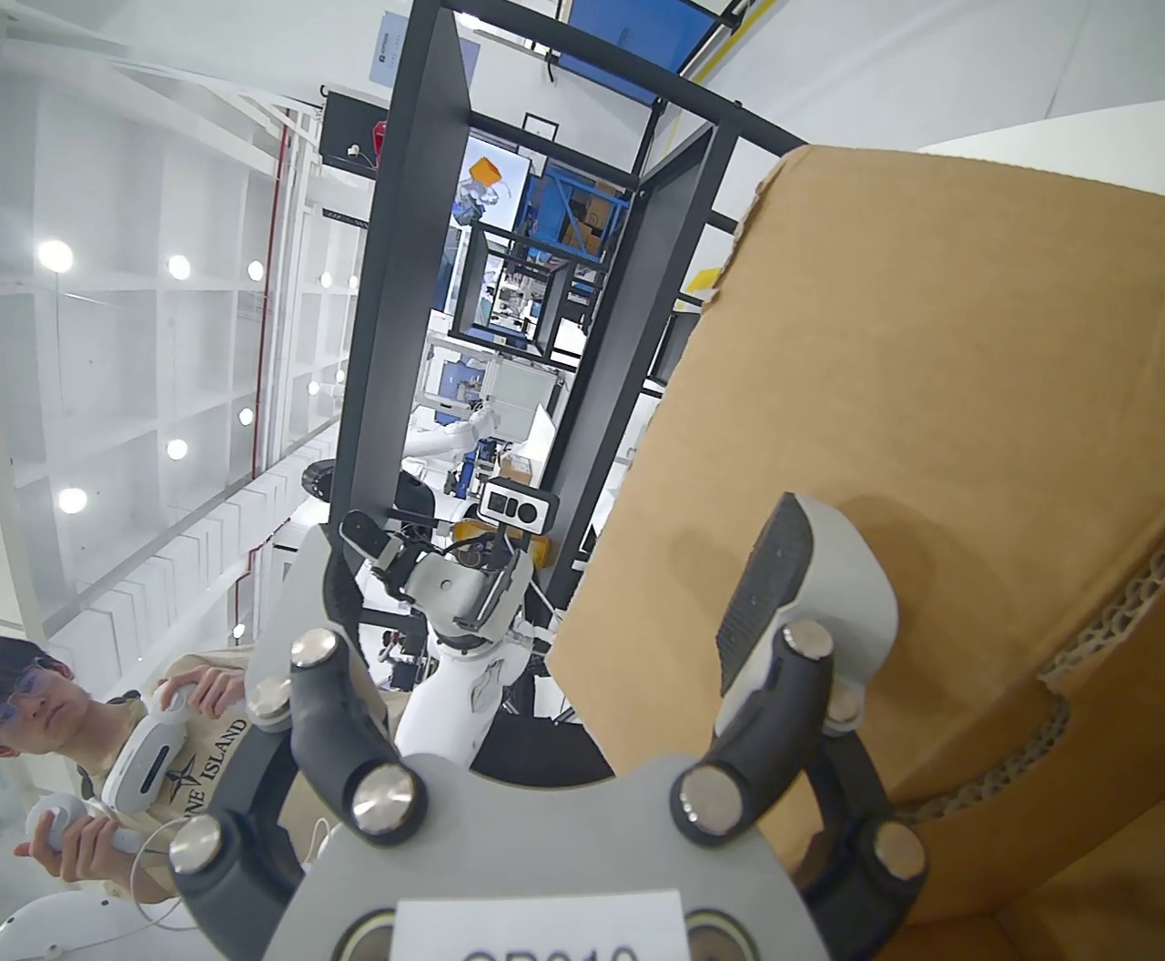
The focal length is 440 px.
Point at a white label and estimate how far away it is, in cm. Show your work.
Pixel: (541, 927)
Edges: (395, 925), (684, 925)
Span in the image = 684 - 395 = 289 px
Physical span ≈ 3.1 cm
Depth = focal length * physical span / span in the image = 440 * 3.1 / 289 = 4.7 cm
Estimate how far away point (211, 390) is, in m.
4.34
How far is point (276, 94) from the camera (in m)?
2.74
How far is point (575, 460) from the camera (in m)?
0.75
